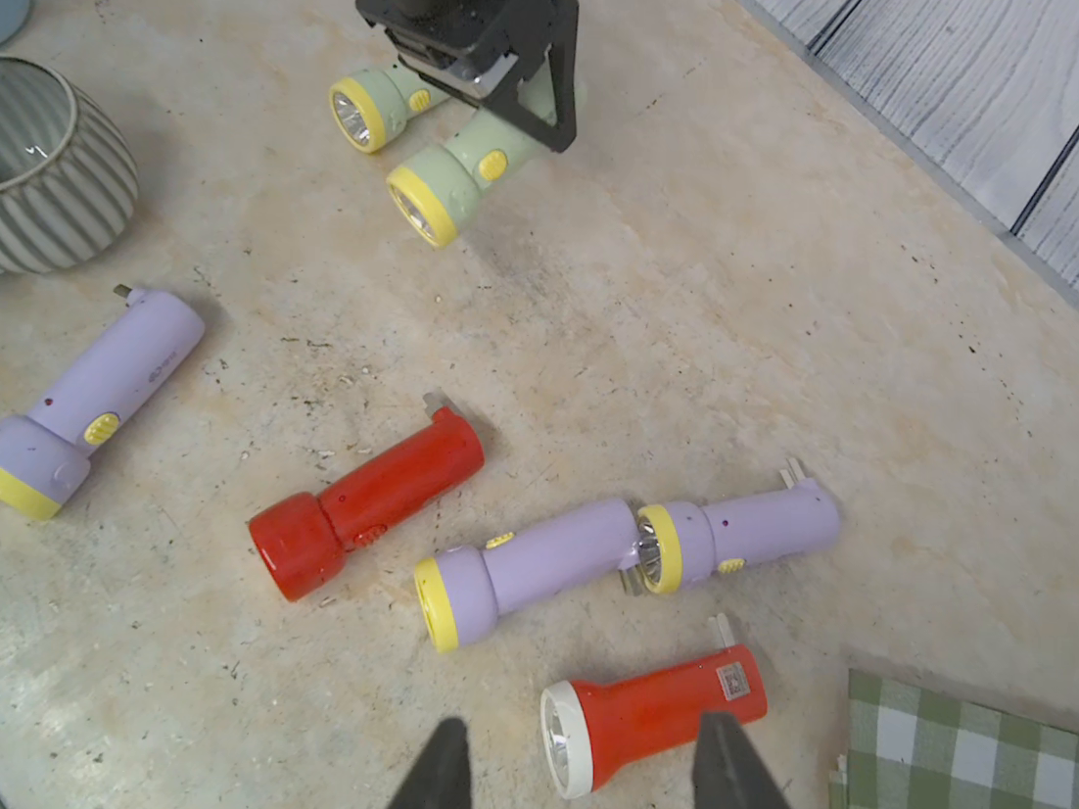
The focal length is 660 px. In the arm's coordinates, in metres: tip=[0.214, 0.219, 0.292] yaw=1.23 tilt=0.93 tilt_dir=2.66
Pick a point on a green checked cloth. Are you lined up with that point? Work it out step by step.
Green checked cloth: at (991, 808)
Going straight down, the gripper lands at: (492, 704)
Error right in the image ≈ 0.268 m
Error up in the image ≈ -0.044 m
Image right, in the arm's axes = (cos(yaw), sin(yaw)) = (cos(1.23), sin(1.23)) = (0.334, 0.942)
Image up, in the arm's axes = (-sin(yaw), cos(yaw)) = (-0.942, 0.334)
Move = error right * image right + error up * image up = 0.268 * (0.334, 0.942) + (-0.044) * (-0.942, 0.334) = (0.131, 0.238) m
Target = tip + move = (0.214, 0.219) + (0.131, 0.238) = (0.345, 0.457) m
Length of the move = sqrt(0.131^2 + 0.238^2) = 0.272 m
Lined up (within 0.02 m)? 0.272 >= 0.02, so no
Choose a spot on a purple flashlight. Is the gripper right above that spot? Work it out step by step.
Purple flashlight: at (25, 460)
Going straight down, the gripper lands at: (492, 704)
Error right in the image ≈ -0.228 m
Error up in the image ≈ 0.093 m
Image right, in the arm's axes = (cos(yaw), sin(yaw)) = (cos(1.23), sin(1.23)) = (0.334, 0.942)
Image up, in the arm's axes = (-sin(yaw), cos(yaw)) = (-0.942, 0.334)
Move = error right * image right + error up * image up = -0.228 * (0.334, 0.942) + 0.093 * (-0.942, 0.334) = (-0.164, -0.184) m
Target = tip + move = (0.214, 0.219) + (-0.164, -0.184) = (0.050, 0.035) m
Length of the move = sqrt((-0.164)^2 + (-0.184)^2) = 0.246 m
Lined up (within 0.02 m)? 0.246 >= 0.02, so no
